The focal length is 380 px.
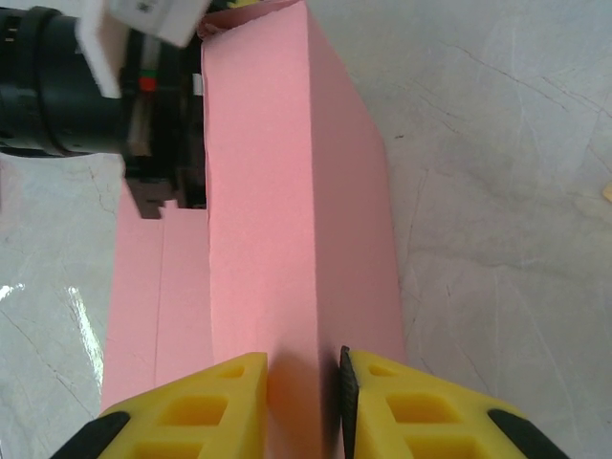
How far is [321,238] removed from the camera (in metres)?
0.094

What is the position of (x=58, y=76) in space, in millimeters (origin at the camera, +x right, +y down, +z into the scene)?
(-85, -54, 130)

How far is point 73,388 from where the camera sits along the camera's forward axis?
24.1 centimetres

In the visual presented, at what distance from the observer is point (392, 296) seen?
0.521 ft

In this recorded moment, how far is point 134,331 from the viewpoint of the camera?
0.225m

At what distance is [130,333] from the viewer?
0.741 ft

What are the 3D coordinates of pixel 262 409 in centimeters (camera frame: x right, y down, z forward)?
(-0.8, 3.8, 7.9)

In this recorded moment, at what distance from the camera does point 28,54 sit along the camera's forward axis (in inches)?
5.00

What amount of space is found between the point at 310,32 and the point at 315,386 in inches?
3.60

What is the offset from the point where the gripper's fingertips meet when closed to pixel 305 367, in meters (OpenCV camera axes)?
(-0.001, -0.004, -0.008)

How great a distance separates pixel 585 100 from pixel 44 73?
0.220 metres

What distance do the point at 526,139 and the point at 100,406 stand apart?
0.914 feet

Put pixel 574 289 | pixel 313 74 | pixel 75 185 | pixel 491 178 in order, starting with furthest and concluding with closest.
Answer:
1. pixel 75 185
2. pixel 491 178
3. pixel 574 289
4. pixel 313 74

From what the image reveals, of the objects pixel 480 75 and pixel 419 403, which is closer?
pixel 419 403

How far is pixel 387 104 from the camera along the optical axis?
0.667 ft

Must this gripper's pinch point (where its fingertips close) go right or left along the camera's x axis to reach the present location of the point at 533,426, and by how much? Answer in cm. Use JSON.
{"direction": "right", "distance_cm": 3.4}

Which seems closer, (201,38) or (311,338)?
(311,338)

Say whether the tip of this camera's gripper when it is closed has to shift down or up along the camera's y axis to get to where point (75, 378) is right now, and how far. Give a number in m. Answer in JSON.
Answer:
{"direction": "down", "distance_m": 0.061}

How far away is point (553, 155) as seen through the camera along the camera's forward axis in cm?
16.7

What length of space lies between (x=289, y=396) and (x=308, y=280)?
2.6cm

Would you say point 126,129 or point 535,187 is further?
point 535,187

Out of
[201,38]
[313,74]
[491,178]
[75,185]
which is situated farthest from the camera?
[75,185]

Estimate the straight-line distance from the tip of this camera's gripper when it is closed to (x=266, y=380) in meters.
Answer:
0.011

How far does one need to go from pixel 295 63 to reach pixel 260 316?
0.221ft

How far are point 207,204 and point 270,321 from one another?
0.038 metres

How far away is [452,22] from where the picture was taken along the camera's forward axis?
20.0 cm

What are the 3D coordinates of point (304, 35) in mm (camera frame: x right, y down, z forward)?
(1, -53, 102)
